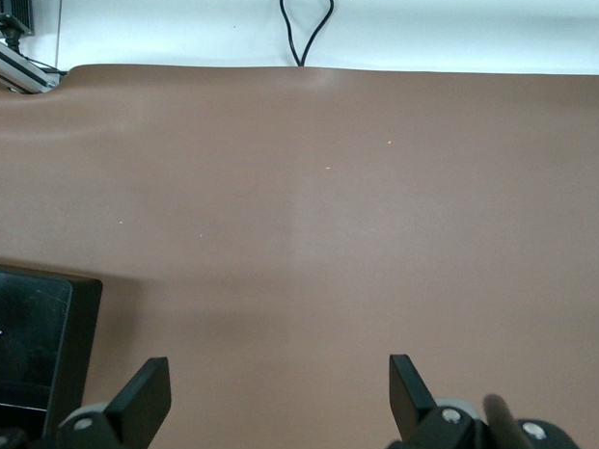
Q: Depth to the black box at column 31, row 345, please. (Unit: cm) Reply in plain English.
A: Maybe 59.4 cm.
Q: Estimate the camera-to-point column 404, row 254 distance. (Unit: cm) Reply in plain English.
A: I'd estimate 62.0 cm.
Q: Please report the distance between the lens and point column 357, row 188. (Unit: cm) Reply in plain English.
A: Depth: 62.7 cm.
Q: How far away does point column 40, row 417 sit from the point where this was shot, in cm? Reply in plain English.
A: Point column 40, row 417 sits about 57.7 cm away.
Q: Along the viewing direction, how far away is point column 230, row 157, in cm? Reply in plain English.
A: About 63.1 cm from the camera.
